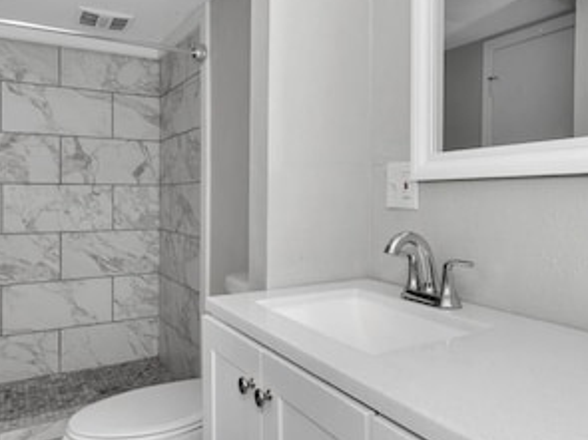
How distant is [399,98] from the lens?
1.37m

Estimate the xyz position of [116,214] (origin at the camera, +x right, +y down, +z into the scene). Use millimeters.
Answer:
(-1168, -38, 3259)

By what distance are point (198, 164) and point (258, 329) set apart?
1948 mm

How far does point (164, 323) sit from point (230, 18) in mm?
1985

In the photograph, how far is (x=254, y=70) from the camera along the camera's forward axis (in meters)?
1.42

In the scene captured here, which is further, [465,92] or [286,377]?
[465,92]

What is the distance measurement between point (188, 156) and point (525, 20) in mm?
2161

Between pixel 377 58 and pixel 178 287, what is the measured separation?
6.75 ft

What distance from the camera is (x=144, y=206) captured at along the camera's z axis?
334cm

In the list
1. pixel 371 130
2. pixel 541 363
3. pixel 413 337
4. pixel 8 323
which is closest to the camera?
pixel 541 363

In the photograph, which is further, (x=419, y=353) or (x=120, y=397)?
(x=120, y=397)

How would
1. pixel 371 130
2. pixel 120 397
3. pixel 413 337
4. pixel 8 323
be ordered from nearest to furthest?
1. pixel 413 337
2. pixel 371 130
3. pixel 120 397
4. pixel 8 323

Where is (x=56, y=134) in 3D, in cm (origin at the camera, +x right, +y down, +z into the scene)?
(-147, -53, 308)

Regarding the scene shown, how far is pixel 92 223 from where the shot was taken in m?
3.19

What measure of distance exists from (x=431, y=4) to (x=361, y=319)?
87cm

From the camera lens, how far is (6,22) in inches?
71.2

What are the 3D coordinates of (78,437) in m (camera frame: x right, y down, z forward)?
(-0.65, 0.67, 1.50)

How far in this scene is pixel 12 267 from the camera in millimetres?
2985

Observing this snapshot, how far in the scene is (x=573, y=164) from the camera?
89cm

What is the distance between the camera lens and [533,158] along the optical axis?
0.97 metres

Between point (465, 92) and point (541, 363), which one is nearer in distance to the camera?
point (541, 363)

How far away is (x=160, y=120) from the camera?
11.0ft

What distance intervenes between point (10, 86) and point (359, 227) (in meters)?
2.54
